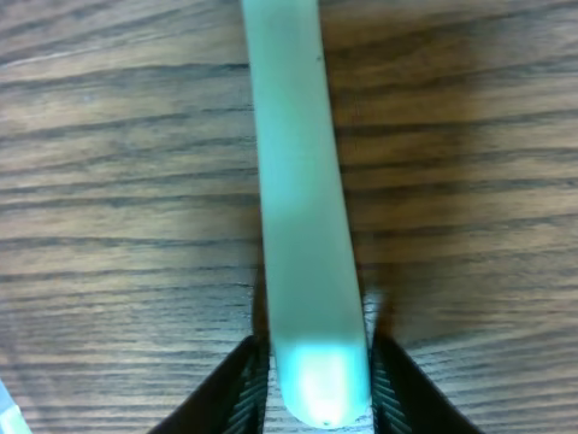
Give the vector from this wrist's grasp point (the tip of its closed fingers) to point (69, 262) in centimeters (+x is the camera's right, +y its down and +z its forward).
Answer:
(-5.8, -2.4, 0.1)

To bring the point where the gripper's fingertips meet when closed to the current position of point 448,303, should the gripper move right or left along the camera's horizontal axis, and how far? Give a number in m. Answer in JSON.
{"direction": "right", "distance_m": 0.031}

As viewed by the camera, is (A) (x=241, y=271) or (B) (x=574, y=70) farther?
(A) (x=241, y=271)

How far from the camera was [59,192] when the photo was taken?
8.8 centimetres

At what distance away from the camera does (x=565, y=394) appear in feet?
0.304

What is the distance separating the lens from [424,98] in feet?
0.230

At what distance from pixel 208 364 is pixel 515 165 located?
86 millimetres

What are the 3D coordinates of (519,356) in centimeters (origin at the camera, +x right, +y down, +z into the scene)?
(5.5, 3.3, 9.0)

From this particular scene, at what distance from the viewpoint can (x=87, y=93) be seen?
79mm

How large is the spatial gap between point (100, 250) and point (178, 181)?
27mm

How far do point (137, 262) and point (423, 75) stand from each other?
0.074m

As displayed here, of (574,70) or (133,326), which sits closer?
(574,70)

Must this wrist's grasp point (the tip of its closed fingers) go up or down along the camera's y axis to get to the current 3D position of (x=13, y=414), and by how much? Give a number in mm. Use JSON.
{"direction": "down", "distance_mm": 25}

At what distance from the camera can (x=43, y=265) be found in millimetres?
97

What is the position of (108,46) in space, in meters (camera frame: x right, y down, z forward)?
(-0.033, -0.032, 0.074)

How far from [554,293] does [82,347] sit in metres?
0.117

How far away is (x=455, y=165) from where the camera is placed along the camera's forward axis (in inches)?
2.92

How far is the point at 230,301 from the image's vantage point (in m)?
0.094

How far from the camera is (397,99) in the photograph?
0.071 m

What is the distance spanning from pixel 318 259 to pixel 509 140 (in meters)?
0.043

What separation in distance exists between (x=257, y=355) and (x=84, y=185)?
0.053 m

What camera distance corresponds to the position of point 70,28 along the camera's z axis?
74 millimetres

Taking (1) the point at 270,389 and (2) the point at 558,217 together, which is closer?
(2) the point at 558,217

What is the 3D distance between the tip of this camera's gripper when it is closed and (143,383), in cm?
4.9

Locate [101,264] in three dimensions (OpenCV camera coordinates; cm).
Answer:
(-4.4, 1.1, 9.5)
